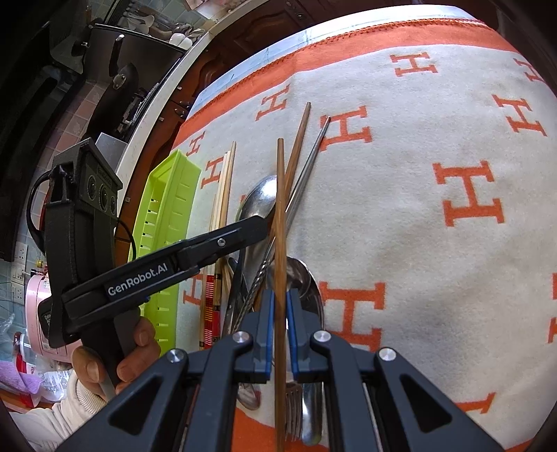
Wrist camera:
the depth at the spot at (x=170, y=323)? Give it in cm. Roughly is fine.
23 cm.
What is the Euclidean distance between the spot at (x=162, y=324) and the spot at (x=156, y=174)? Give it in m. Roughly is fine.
0.25 m.
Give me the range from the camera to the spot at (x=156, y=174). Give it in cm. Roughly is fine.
31 cm.
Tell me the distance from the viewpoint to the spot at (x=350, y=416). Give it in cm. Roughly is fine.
4 cm.
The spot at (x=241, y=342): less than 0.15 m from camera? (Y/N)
Y.
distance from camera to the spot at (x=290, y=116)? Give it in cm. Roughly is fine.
20 cm.
